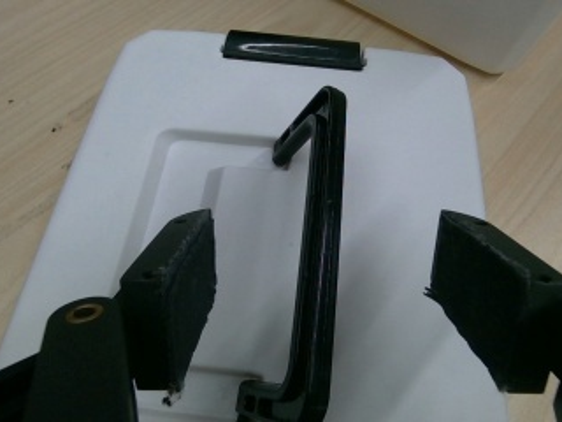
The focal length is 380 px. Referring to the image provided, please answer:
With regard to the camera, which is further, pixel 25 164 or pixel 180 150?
pixel 25 164

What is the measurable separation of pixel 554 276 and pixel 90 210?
156 mm

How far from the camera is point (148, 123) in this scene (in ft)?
0.57

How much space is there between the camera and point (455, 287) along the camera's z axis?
0.09 metres

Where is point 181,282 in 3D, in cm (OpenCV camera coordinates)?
(-1.9, 1.4, 7.5)

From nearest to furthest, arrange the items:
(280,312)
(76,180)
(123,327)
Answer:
1. (123,327)
2. (280,312)
3. (76,180)

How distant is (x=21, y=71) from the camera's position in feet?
0.72

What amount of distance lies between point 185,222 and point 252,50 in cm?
12.6

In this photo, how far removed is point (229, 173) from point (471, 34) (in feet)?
0.50

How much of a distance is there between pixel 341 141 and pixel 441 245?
38 millimetres

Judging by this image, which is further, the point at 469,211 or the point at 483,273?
the point at 469,211

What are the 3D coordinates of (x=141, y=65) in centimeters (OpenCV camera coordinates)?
(-6.8, -7.1, 18.6)

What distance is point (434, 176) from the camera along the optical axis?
163 mm

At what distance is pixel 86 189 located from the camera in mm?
160

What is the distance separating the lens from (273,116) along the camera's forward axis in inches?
6.84

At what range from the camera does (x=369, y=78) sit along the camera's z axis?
183 millimetres

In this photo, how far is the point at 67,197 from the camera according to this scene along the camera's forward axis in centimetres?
15.9
